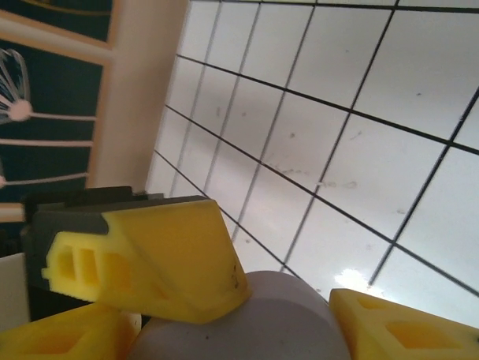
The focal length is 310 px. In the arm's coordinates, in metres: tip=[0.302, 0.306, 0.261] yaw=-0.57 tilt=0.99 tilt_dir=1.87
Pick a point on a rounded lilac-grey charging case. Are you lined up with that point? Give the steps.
Rounded lilac-grey charging case: at (234, 339)
Going straight down, the gripper lands at: (233, 307)
Error right in the image ≈ 0.018 m
Error up in the image ≈ -0.002 m
Image right, in the arm's axes = (cos(yaw), sin(yaw)) = (cos(-0.57), sin(-0.57)) = (0.842, -0.540)
Image up, in the arm's axes = (-sin(yaw), cos(yaw)) = (0.540, 0.842)
Move = error right × image right + error up × image up = 0.018 × (0.842, -0.540) + (-0.002) × (0.540, 0.842) = (0.014, -0.011) m
Target = tip + move = (0.302, 0.306) + (0.014, -0.011) = (0.316, 0.295) m
Distance to move = √(0.014² + (-0.011)²) = 0.018 m
Lined up (within 0.02 m)? 0.018 < 0.02, so yes
